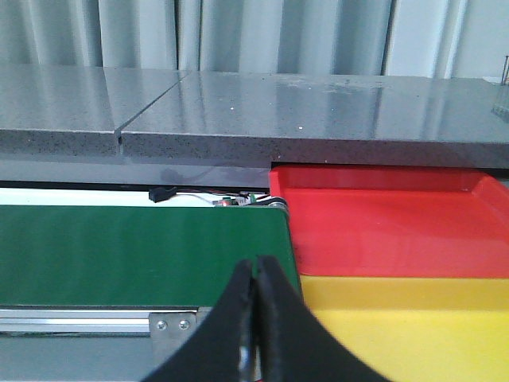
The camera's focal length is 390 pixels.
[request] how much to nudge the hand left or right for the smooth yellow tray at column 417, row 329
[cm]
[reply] Estimate: 14.4cm right.
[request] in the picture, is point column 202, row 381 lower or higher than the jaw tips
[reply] Point column 202, row 381 is lower in the picture.
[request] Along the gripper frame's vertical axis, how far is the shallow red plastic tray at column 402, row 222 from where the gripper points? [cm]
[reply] The gripper should go 16.2cm down.
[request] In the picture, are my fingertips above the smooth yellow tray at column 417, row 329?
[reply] Yes.
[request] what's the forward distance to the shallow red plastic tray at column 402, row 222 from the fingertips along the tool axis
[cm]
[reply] Roughly 37.2cm.
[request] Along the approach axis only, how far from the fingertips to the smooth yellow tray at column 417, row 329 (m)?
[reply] Approx. 0.188m.
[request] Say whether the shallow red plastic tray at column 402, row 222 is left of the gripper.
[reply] no
